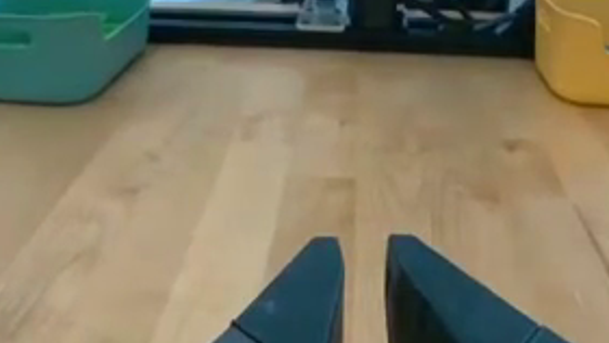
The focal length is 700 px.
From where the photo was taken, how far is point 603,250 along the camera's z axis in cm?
40.2

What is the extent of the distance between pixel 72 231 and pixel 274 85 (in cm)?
27.0

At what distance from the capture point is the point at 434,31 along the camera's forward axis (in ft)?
2.368

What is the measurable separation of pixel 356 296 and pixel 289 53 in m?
0.401

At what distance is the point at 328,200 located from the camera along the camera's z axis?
17.69 inches

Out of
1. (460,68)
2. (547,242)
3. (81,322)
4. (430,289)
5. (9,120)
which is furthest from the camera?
(460,68)

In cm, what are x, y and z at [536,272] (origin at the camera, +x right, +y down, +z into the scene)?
(12.6, 5.5, 38.4)

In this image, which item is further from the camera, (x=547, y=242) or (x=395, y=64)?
(x=395, y=64)

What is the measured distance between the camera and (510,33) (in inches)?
27.95

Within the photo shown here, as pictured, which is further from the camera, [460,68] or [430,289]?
[460,68]

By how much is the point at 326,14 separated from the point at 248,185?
35.3 centimetres

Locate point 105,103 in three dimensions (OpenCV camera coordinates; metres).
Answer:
(-0.168, -0.058, 0.588)

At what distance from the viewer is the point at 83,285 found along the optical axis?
36.7 centimetres

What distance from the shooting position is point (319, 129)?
1.806ft

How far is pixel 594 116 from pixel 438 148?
15.6 centimetres

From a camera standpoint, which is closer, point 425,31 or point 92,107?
point 92,107

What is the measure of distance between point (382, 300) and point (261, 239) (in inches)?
3.36

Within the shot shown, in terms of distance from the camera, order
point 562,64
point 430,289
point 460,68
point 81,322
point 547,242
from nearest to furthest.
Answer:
point 430,289
point 81,322
point 547,242
point 562,64
point 460,68

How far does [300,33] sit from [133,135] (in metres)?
0.258

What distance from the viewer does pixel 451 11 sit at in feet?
2.549

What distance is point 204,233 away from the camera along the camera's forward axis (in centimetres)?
41.3

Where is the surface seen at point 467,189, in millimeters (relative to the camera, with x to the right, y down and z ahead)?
(107, 12, 467)

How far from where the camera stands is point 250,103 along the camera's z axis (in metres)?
0.595
